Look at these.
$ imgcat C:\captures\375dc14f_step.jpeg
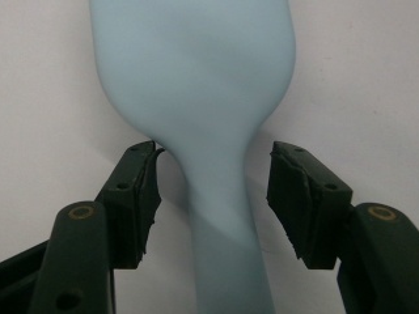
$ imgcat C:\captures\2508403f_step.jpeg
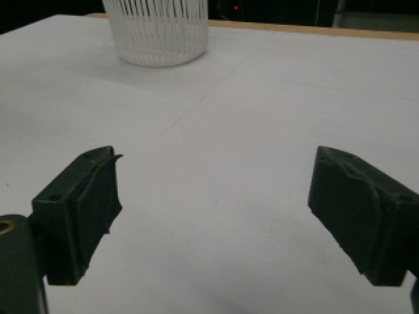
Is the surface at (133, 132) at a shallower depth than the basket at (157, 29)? yes
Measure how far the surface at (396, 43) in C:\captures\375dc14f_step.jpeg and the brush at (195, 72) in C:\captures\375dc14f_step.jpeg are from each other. 11 centimeters
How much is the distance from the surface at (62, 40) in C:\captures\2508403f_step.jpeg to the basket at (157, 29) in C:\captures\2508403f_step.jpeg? 25 centimeters
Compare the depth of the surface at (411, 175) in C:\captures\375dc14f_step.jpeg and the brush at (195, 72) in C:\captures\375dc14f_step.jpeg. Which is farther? the surface at (411, 175) in C:\captures\375dc14f_step.jpeg
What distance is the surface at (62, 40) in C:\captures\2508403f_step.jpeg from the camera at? 46 centimeters
